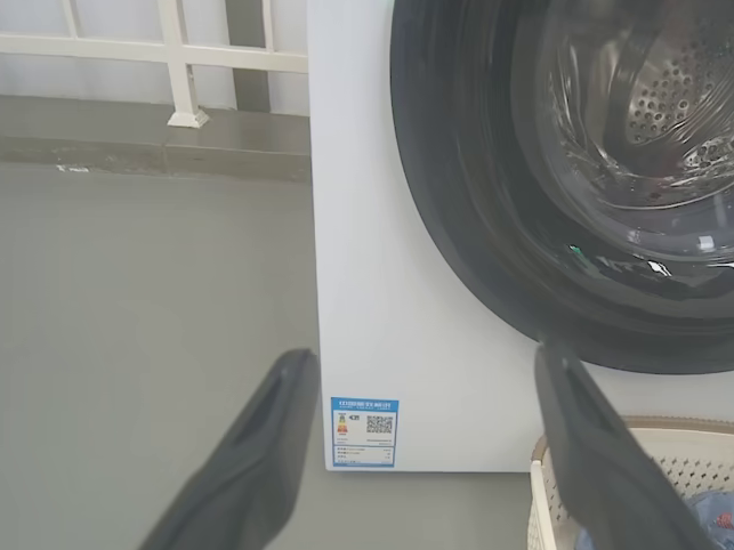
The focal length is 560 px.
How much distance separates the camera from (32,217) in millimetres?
1119

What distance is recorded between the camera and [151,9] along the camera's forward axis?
1257 mm

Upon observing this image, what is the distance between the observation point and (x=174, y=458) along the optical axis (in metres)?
0.657

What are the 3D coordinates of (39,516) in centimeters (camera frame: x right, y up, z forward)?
(-32.9, -24.6, 59.7)

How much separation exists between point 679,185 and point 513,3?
0.748 feet

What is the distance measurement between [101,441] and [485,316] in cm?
47.8

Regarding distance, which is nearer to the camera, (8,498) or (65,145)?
(8,498)

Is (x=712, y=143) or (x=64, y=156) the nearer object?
(x=712, y=143)

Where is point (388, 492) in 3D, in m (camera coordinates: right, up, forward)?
(0.026, -0.244, 0.615)

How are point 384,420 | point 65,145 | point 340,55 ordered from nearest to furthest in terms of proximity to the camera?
1. point 340,55
2. point 384,420
3. point 65,145

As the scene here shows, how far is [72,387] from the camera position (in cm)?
75.2

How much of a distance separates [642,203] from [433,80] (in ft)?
0.745

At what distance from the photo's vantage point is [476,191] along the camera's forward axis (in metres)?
0.396

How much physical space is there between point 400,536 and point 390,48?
467 mm

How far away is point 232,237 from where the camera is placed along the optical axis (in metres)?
1.072

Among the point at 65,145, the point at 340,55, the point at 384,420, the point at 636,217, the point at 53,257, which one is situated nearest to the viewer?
the point at 340,55

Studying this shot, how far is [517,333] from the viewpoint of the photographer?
494 mm

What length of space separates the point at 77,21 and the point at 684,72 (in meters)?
1.267

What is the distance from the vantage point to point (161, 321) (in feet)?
2.835

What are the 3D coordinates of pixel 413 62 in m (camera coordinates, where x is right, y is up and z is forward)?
(0.030, 0.132, 0.353)

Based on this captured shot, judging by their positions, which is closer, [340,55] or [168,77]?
[340,55]

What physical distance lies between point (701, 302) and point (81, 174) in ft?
4.088

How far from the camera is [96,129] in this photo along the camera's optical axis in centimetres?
129.8
